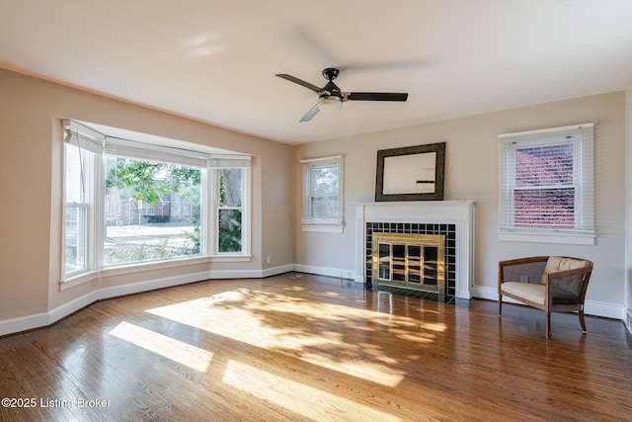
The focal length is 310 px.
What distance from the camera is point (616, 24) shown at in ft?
7.48

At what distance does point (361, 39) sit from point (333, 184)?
3518 mm

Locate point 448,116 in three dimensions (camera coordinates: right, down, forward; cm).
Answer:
(192, -137, 452)

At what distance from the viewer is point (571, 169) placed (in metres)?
3.81

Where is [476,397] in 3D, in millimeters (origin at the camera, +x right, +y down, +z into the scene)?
(1053, 1225, 2051)

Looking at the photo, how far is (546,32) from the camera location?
7.84ft

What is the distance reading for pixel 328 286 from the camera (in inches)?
202

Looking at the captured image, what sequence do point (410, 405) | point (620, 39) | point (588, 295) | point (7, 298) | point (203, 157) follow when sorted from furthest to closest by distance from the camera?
point (203, 157), point (588, 295), point (7, 298), point (620, 39), point (410, 405)

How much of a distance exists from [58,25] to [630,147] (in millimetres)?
5431

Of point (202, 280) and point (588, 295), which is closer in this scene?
point (588, 295)

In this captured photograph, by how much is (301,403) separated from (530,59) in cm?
340

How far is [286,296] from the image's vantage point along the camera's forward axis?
4473mm

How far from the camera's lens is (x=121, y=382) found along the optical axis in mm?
2211

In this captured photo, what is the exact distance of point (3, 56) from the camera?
2744mm

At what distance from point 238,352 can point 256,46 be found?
260 centimetres

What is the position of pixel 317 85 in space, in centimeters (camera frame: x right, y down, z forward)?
(2, -136, 339)

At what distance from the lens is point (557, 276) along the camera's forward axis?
10.1 feet

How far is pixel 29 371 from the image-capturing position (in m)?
2.37

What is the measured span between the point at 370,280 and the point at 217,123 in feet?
11.6

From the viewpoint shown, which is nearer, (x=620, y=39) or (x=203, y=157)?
(x=620, y=39)

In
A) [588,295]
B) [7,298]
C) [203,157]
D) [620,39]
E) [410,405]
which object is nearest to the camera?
[410,405]

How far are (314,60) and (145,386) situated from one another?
2912mm
